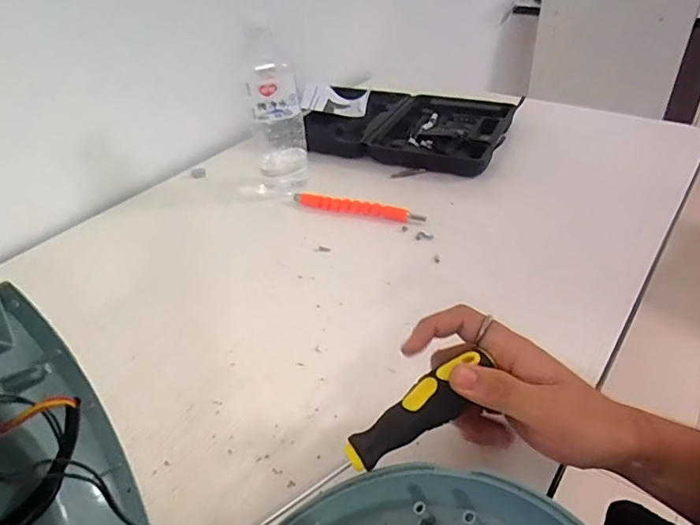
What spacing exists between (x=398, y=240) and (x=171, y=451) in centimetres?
30.9

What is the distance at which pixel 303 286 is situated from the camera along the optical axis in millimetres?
505

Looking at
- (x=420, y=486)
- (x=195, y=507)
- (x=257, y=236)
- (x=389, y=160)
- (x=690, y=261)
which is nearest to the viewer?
(x=420, y=486)

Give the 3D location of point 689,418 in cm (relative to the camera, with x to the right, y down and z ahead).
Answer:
(100.2, 46.2, 148.0)

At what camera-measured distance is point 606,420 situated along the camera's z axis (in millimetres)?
298

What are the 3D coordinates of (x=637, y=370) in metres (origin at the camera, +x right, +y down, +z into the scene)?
(0.853, 0.322, 1.488)

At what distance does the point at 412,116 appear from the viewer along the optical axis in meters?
0.761

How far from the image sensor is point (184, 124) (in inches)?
24.68

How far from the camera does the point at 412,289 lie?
0.489 metres

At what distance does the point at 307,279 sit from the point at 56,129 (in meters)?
0.363

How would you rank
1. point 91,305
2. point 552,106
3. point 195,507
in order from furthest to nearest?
point 552,106, point 91,305, point 195,507

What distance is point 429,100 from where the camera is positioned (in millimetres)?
765

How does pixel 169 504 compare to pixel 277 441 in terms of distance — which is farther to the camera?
pixel 277 441

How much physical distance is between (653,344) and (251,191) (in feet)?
4.429

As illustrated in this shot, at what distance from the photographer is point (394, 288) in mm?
492

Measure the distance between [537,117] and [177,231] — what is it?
628 millimetres

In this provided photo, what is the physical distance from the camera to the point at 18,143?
58.8 cm

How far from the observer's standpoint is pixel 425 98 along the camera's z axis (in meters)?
0.769

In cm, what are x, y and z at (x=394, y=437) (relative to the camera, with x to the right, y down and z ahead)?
(2.7, 10.4, 29.8)

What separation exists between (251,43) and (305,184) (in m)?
0.174

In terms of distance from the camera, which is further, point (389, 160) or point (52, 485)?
point (389, 160)

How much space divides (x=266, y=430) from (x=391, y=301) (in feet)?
0.556

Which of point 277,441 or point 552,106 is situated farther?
point 552,106
